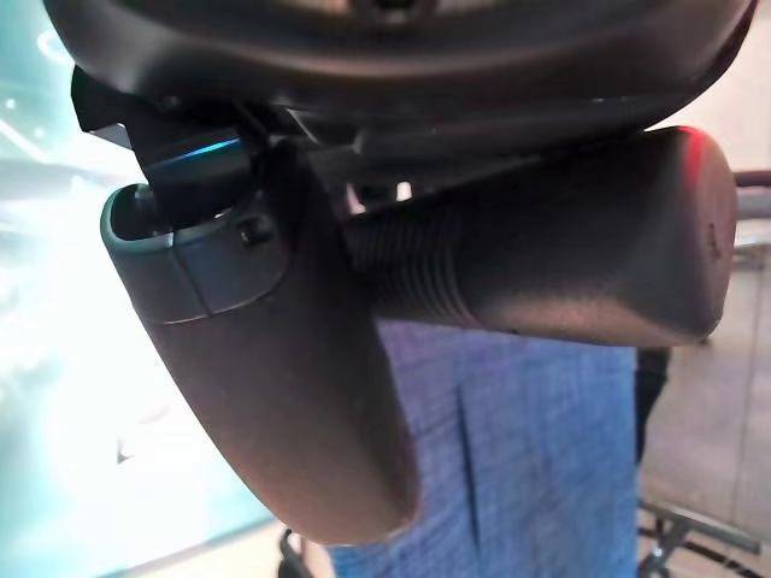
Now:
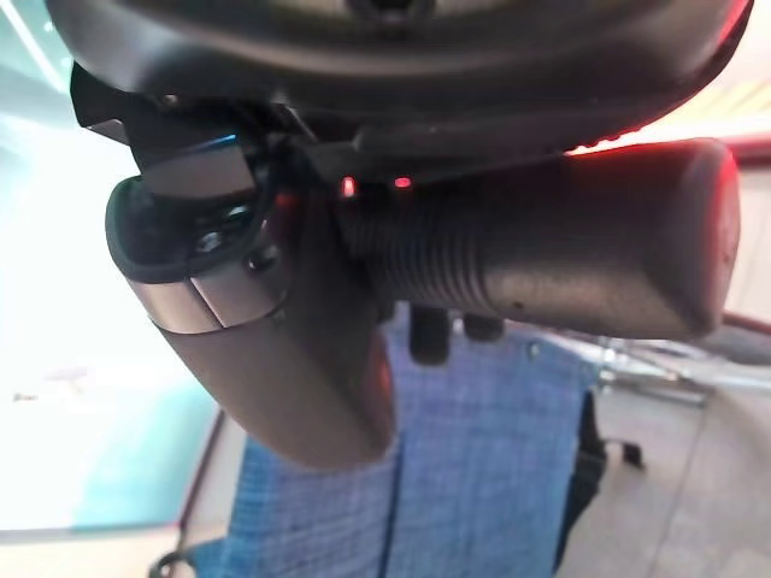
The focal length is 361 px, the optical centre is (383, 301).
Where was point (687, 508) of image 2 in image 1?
[759, 372]
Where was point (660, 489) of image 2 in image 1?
[728, 361]
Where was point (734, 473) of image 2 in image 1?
out of view
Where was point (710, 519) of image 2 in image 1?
out of view
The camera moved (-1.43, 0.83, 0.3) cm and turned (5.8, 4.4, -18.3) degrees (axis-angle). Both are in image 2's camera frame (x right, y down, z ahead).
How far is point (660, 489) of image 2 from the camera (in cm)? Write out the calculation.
Same point in image 1: (728, 361)
Lens distortion: small
Corrected for the turn = (728, 361) rotated by (-5.8, -4.4, 18.3) degrees = (650, 493)
Shift in x = 650 - 660 = -10 px
Pixels from centre = 650 - 383 = 267 px
Depth = (focal length * move right - pixels from centre * move ahead) / shift = (361 * (-1.43) - 267 * 0.3) / (-10) = (-516.23 - 80.1) / (-10) = -596.33 / (-10) = 59.6 cm
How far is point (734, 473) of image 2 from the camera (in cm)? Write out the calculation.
Same point in image 1: out of view, so can't triangulate
Depth: about 53.2 cm
